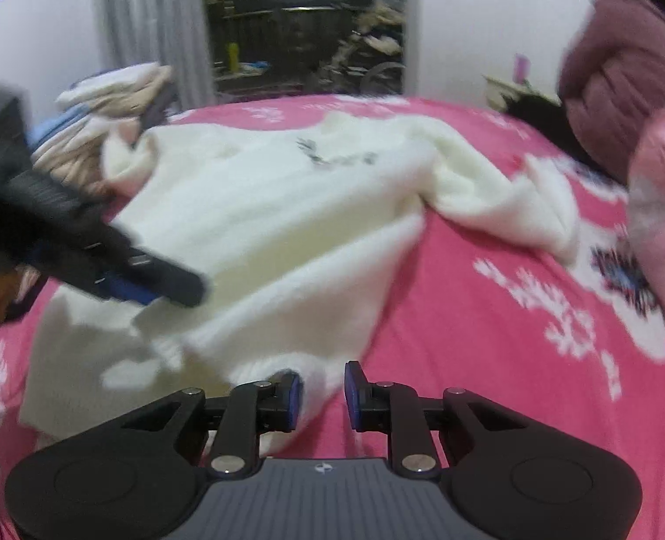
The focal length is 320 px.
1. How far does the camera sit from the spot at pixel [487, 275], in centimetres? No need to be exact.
27 cm
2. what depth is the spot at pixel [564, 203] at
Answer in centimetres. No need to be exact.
32 cm
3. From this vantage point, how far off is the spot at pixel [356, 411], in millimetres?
91 mm
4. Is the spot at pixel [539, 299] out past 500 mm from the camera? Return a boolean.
False
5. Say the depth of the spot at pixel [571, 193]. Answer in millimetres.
327 mm
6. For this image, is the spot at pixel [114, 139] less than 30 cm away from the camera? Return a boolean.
False
